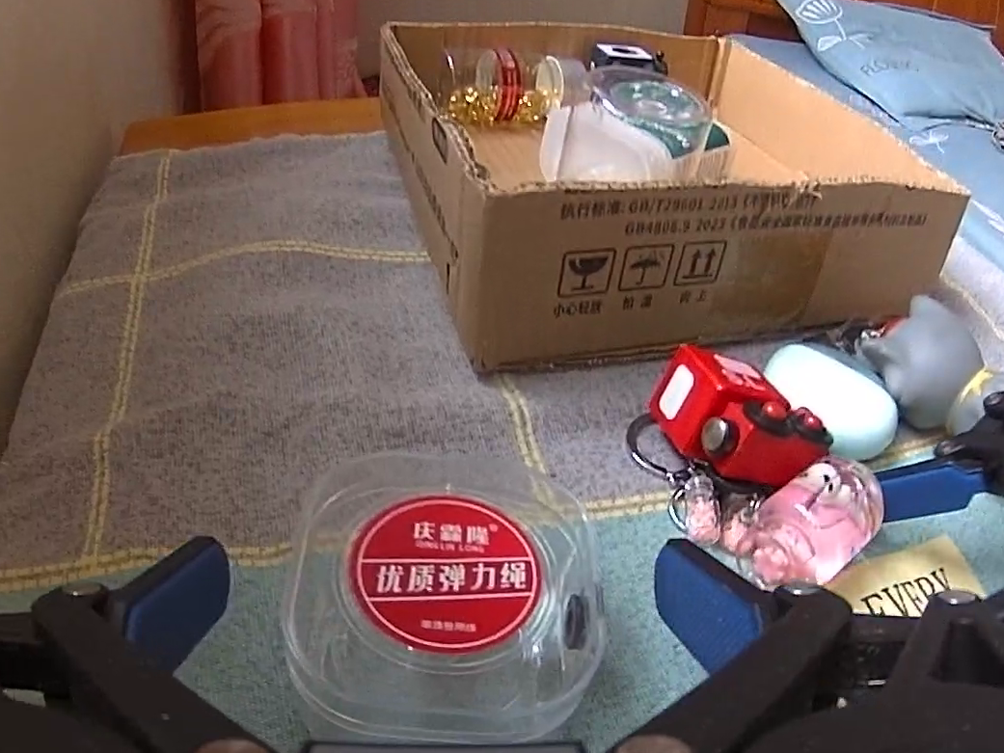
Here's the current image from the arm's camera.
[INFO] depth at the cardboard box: 0.254 m
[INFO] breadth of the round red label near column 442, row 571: 0.043 m
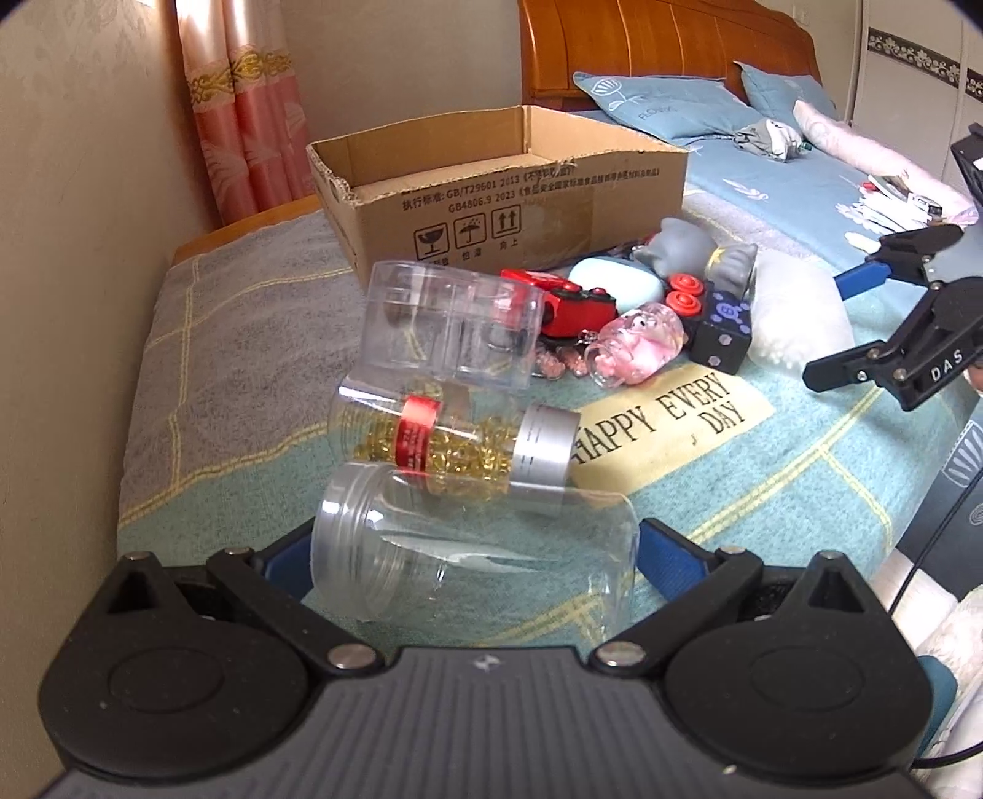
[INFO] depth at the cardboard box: 0.243 m
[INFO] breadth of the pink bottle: 0.033 m
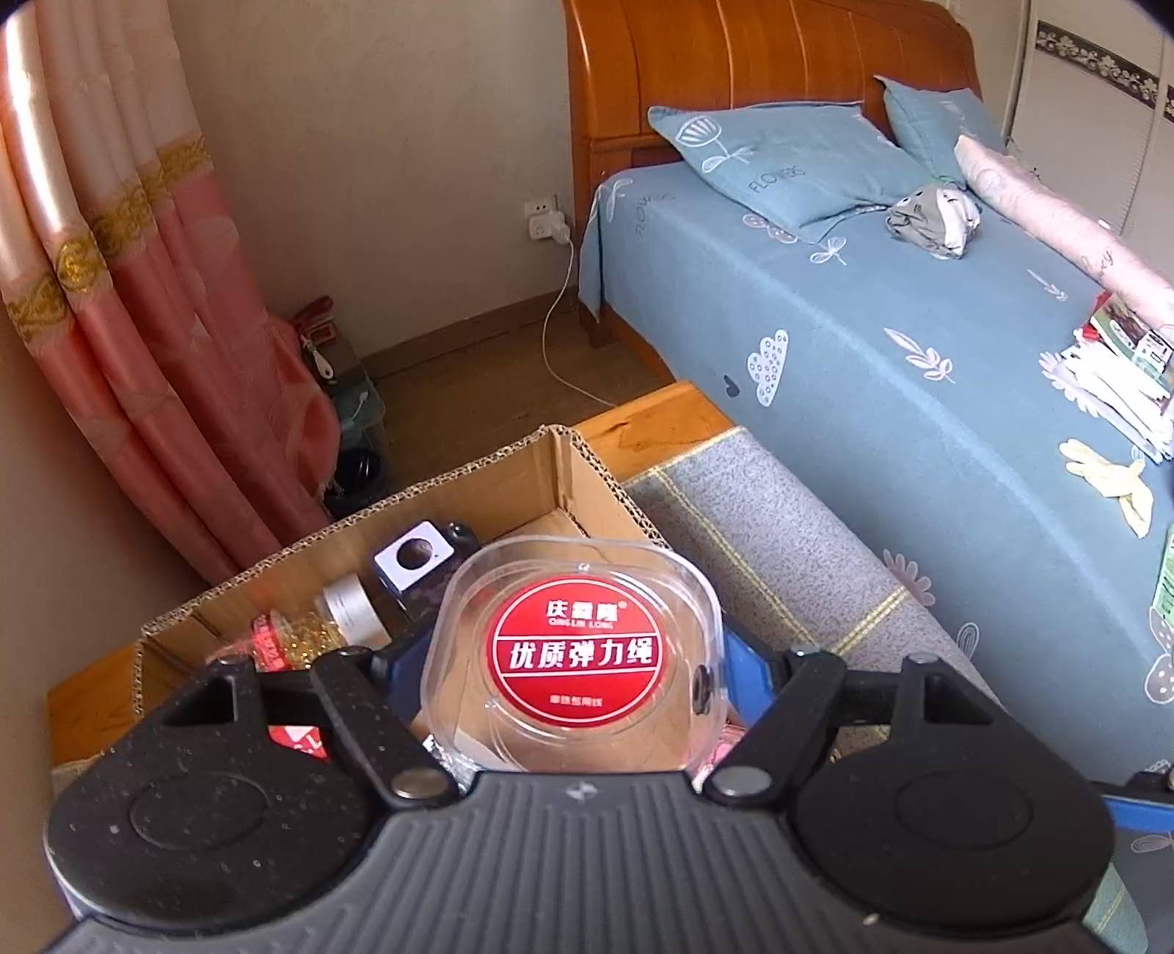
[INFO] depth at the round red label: 0.120 m
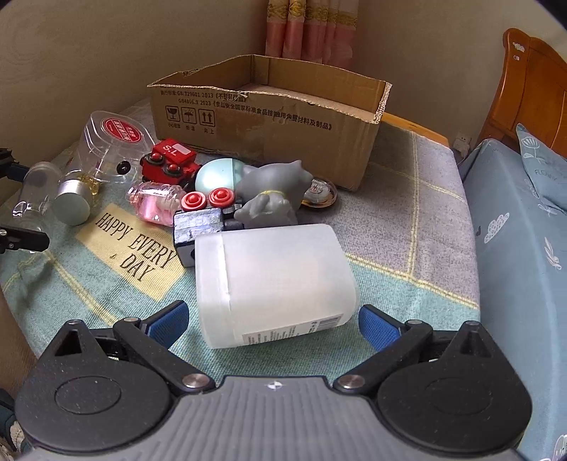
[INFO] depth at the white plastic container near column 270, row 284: 0.132 m
